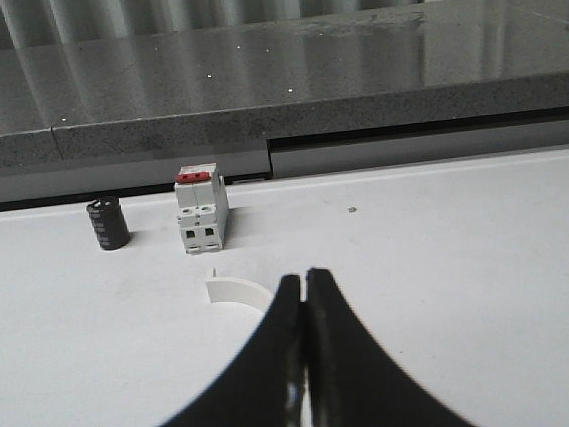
### Give me the longest visible dimension of the black cylinder at [104, 211]. No need to be exact. Write numbers in words.
five centimetres

### In this picture, how far from the camera is the breaker at [200, 189]? No need to be exact. Write numbers in words.
forty-six centimetres

### distance from camera to the black cylinder at [104, 211]? No need to be exact. Write numbers in words.
forty-eight centimetres

### I'm wondering how far the breaker at [200, 189] is from the black cylinder at [104, 211]. No need to be exact. Write numbers in words.
ten centimetres

